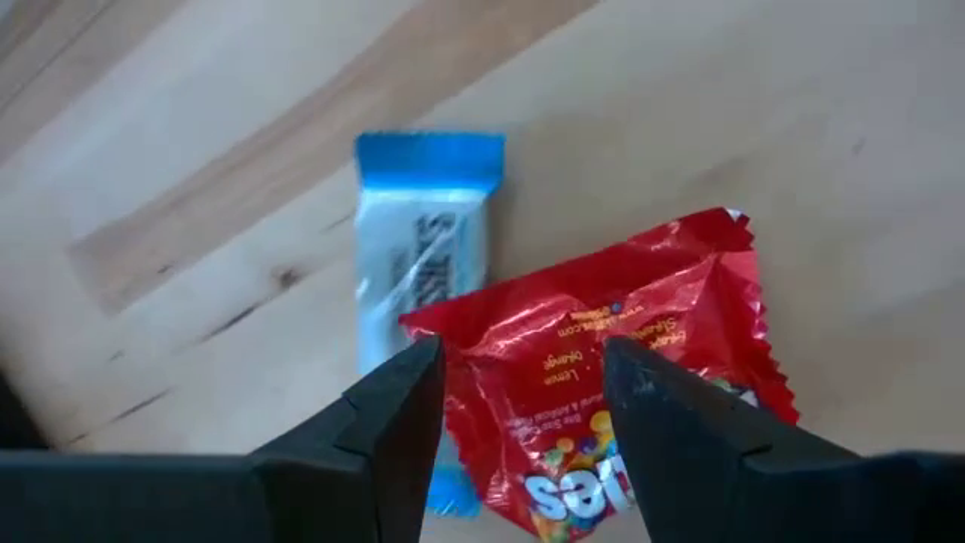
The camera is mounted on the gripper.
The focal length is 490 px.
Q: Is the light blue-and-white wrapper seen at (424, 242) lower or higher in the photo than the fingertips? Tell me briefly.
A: In the photo, the light blue-and-white wrapper seen at (424, 242) appears higher than the fingertips.
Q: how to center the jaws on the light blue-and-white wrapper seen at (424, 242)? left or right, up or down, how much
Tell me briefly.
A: 24 mm to the left and 24 mm up should do it.
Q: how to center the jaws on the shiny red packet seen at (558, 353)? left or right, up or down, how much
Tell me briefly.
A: 6 mm to the right and 2 mm up should do it.
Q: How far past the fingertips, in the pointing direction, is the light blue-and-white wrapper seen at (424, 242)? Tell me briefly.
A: 14 mm along the approach axis.
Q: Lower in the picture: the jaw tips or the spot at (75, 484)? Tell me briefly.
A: In the picture, the spot at (75, 484) appears lower than the jaw tips.
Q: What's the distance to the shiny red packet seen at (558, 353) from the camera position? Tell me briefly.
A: Somewhere near 108 mm.
